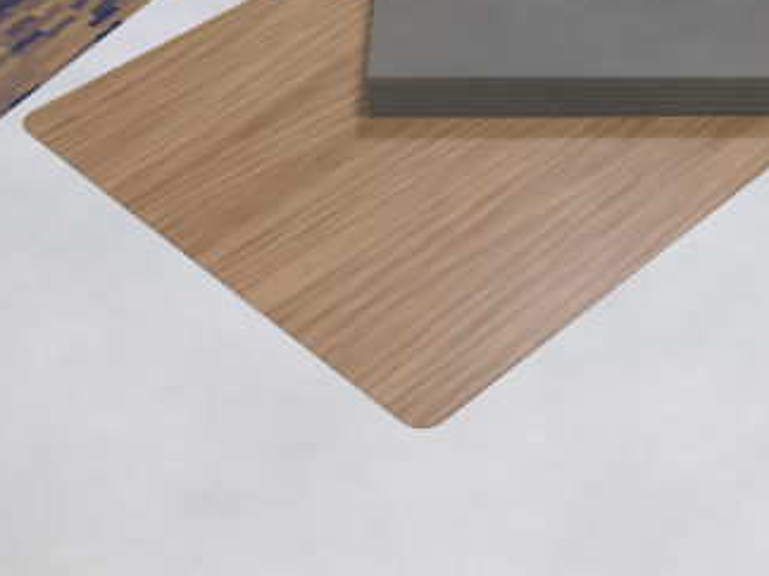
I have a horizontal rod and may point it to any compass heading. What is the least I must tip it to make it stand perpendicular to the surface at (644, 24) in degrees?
90
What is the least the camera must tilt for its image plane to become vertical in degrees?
45
